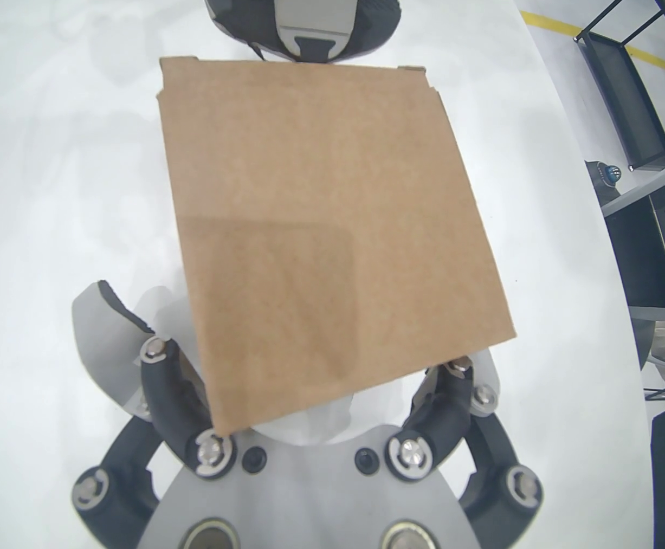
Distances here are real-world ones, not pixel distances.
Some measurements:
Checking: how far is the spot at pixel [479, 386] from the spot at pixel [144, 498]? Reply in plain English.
From the spot at pixel [479, 386] to the spot at pixel [144, 498] it is 3.9 inches.

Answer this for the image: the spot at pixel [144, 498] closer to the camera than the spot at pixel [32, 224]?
Yes

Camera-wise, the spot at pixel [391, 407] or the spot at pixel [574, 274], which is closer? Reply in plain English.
Looking at the spot at pixel [391, 407] and the spot at pixel [574, 274], what sits nearer the lens is the spot at pixel [391, 407].

